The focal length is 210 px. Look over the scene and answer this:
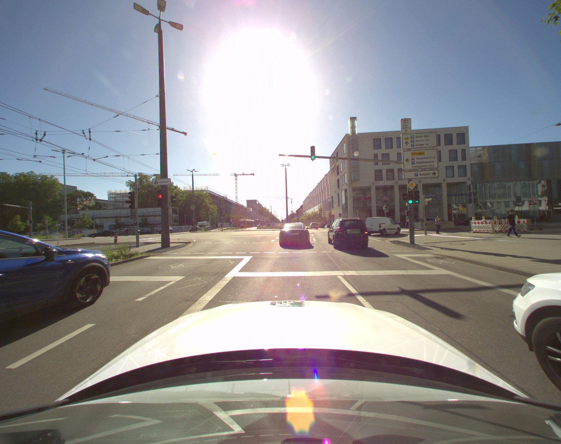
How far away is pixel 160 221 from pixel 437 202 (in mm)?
80416

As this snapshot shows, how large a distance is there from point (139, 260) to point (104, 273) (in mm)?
5005

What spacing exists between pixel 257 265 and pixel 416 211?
181 feet

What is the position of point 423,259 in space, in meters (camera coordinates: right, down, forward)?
(5.32, 1.48, 8.05)

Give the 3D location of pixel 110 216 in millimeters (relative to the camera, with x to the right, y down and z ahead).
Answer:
(-59268, -1422, 71320)

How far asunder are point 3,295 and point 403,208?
5953 cm

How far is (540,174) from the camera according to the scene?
47.5 metres

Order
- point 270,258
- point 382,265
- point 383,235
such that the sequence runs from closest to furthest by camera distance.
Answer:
point 382,265 < point 270,258 < point 383,235

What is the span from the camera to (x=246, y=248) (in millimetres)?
11960

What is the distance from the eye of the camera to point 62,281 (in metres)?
3.53

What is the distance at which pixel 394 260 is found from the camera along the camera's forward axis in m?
7.87

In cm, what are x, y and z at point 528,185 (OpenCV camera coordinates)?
(5541, -796, 4769)

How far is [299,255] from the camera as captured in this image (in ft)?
30.6

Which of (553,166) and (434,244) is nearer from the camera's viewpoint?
(434,244)

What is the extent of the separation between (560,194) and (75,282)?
8997cm

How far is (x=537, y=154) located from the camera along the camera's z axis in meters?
47.4

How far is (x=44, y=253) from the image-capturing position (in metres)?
3.25

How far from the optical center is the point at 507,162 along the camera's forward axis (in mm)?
47970

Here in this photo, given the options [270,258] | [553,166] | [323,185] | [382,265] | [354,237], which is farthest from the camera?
[323,185]

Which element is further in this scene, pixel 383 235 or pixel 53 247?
pixel 383 235

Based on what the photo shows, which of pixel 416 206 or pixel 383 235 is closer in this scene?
pixel 383 235

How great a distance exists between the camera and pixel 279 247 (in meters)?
12.4

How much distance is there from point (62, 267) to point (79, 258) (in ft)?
1.05
